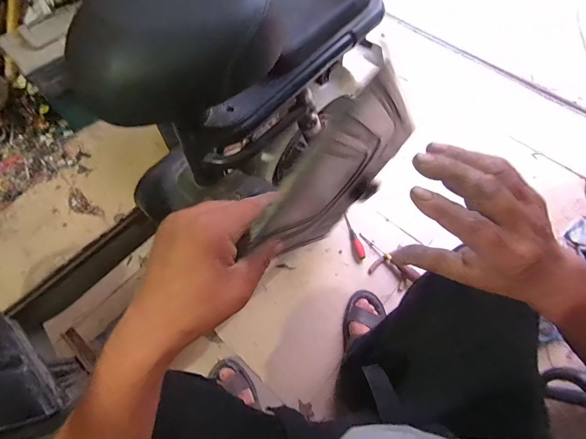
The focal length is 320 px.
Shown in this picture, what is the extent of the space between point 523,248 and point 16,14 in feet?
5.347

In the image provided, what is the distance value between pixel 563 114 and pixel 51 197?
77.22 inches

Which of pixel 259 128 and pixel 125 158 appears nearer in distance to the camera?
pixel 259 128

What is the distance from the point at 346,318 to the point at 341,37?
68.6cm

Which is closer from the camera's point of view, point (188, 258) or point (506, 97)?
point (188, 258)

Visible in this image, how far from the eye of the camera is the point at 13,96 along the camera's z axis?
117.5cm

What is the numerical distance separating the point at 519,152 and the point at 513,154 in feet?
0.055

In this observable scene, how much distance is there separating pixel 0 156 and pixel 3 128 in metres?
0.107

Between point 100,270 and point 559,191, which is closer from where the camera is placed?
point 100,270

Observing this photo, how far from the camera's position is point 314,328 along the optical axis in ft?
2.950

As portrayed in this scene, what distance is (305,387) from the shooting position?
0.830 meters

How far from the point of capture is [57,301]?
71.5cm

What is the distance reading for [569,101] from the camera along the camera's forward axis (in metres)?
1.330

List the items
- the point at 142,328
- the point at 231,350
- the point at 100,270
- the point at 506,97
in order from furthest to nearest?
the point at 506,97 → the point at 231,350 → the point at 100,270 → the point at 142,328

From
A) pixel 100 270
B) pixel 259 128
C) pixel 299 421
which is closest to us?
pixel 299 421

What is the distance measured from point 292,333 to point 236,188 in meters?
0.466

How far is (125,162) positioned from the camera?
3.629 feet

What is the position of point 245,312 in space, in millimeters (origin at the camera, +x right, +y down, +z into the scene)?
(-134, 261, 905)

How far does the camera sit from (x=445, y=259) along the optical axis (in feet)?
0.958

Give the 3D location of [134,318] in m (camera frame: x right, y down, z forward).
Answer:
(-0.113, 0.071, 0.231)

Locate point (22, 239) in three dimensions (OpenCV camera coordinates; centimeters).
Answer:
(-84.4, 6.4, 100.7)

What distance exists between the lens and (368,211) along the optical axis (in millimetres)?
1068

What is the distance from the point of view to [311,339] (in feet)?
2.911
